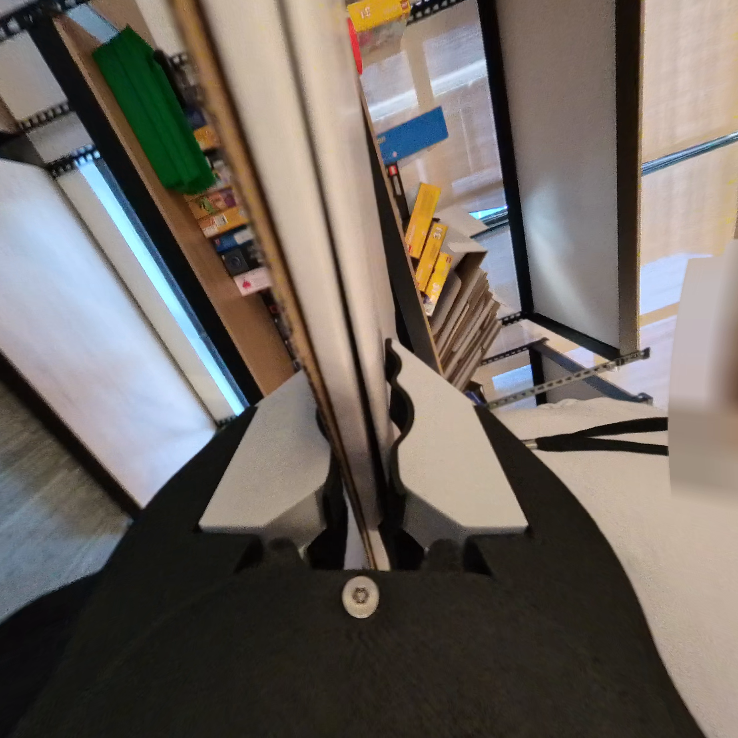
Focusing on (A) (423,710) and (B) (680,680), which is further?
(B) (680,680)

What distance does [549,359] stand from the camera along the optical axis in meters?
1.552

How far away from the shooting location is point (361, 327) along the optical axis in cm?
7.5

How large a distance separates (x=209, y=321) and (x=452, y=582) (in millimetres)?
938

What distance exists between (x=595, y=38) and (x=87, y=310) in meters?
1.692

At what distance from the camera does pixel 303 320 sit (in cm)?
7.1

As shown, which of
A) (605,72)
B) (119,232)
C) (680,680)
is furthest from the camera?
(119,232)

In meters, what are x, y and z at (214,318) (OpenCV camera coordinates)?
(-0.413, -0.137, 0.861)

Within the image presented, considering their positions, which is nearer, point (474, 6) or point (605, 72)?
point (605, 72)

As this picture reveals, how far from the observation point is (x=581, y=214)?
1017 mm

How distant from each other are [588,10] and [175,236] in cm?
112.4

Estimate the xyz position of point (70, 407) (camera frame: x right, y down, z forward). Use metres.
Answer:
(-0.903, 0.116, 0.976)

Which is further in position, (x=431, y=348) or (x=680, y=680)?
(x=431, y=348)

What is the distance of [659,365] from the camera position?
1.732 meters

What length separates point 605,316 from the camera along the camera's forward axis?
107.1 centimetres

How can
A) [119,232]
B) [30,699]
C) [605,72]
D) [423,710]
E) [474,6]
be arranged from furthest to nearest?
[119,232]
[474,6]
[605,72]
[30,699]
[423,710]

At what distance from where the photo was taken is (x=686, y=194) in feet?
4.611

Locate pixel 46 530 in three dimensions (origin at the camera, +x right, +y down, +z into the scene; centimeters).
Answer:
(-88.6, 44.3, 88.5)

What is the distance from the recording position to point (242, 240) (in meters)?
0.966

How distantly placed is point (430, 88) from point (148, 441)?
5.495ft

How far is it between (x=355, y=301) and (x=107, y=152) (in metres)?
0.965

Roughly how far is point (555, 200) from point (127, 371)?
1.678 m

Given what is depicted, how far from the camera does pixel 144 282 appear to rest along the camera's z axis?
1.386 meters
